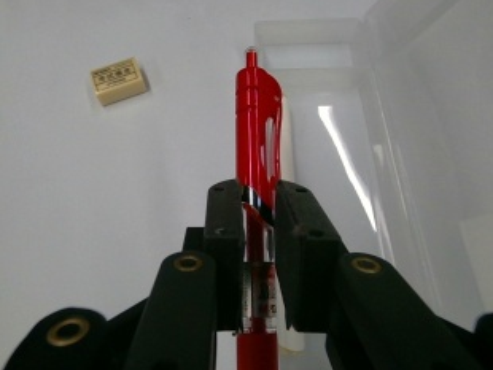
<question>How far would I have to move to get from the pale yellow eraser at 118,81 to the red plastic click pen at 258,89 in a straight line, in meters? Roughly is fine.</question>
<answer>0.15 m</answer>
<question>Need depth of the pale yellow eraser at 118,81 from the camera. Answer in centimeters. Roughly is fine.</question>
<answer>Approximately 22 cm.</answer>
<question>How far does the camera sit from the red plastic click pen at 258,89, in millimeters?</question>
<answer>Roughly 97 mm.</answer>
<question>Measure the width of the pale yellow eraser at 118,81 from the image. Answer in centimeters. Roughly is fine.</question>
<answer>3 cm</answer>
